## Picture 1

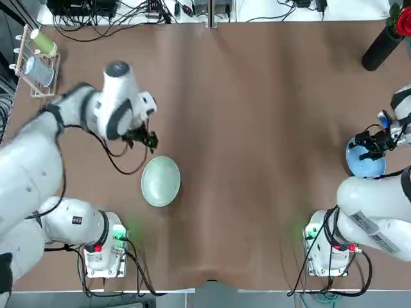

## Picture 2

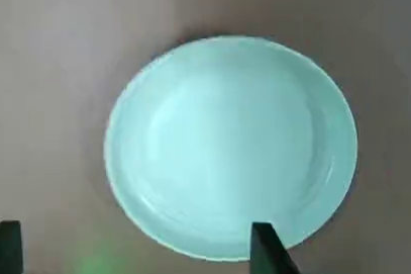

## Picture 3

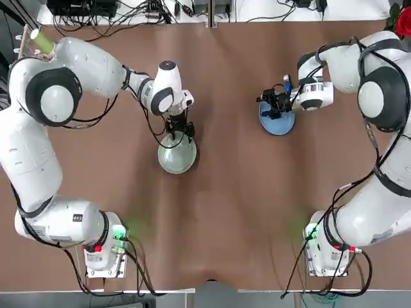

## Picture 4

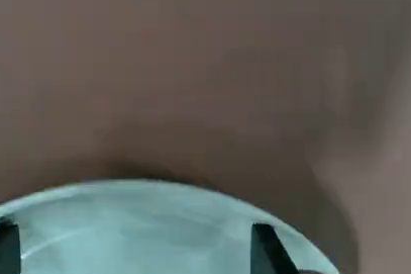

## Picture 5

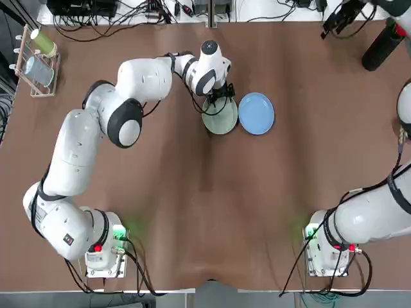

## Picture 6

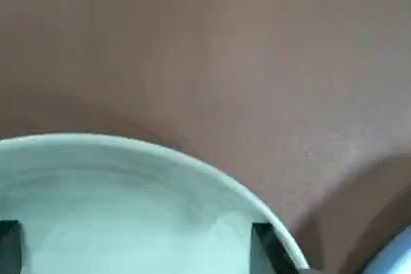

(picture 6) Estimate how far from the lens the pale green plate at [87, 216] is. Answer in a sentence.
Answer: The z-distance from the camera to the pale green plate at [87, 216] is 0.145 meters.
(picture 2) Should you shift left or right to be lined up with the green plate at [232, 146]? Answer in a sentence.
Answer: Horizontally, the green plate at [232, 146] is offset from the gripper to the right.
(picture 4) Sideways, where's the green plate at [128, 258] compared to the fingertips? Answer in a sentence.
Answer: I need to move sideways to line up with the green plate at [128, 258], and the move is 0.004 meters to the left.
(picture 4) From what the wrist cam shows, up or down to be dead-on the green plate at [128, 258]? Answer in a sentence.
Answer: The gripper, to aim squarely at the green plate at [128, 258], must move in the image down.
